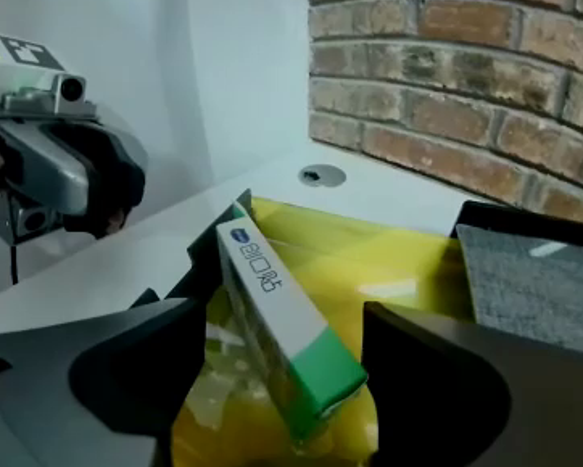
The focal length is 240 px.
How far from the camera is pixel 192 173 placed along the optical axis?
32.1 centimetres

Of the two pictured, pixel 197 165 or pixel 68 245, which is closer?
pixel 68 245

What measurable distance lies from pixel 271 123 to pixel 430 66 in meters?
0.248

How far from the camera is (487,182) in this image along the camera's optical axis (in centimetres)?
26.1

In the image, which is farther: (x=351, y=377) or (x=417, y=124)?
(x=417, y=124)

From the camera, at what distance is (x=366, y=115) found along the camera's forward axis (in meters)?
0.331

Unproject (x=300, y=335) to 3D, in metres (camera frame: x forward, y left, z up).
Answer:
(0.084, -0.003, -0.036)

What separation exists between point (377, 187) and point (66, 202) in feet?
1.030

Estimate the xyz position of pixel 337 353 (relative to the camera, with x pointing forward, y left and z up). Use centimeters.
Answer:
(7.9, -1.5, -4.0)

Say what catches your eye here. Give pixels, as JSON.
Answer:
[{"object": "bandage box", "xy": [268, 289]}]

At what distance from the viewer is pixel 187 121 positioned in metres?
0.281

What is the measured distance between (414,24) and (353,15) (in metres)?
0.092

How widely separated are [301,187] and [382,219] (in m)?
0.112

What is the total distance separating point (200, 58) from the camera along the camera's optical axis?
0.247 m

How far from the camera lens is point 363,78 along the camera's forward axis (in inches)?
11.84

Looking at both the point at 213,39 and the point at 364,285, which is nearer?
the point at 364,285

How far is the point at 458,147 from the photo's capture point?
265mm

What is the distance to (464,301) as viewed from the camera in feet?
0.565
